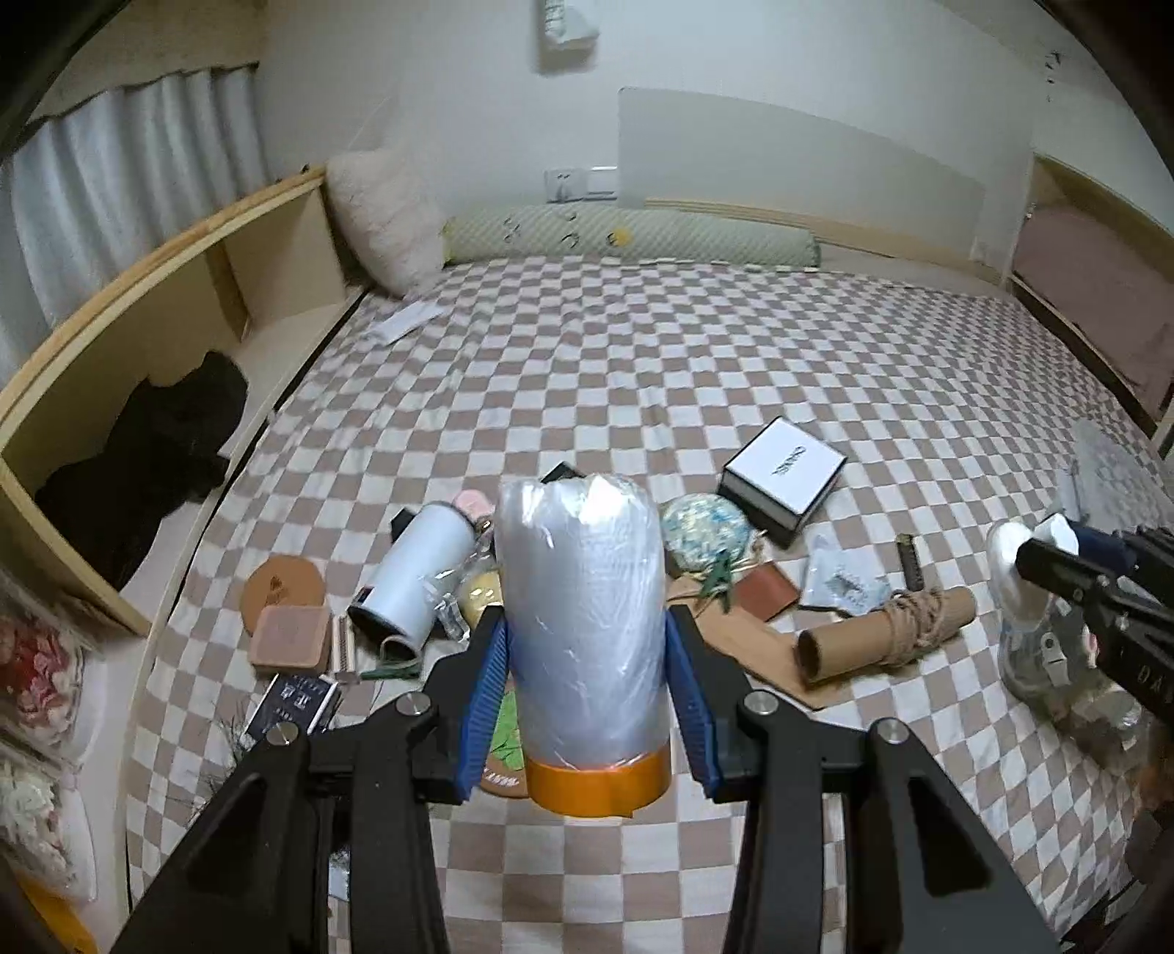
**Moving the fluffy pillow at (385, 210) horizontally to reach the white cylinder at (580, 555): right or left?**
right

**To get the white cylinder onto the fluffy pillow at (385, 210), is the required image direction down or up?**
up

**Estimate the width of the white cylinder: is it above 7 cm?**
no

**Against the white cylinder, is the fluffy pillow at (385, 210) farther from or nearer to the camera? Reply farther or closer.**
farther

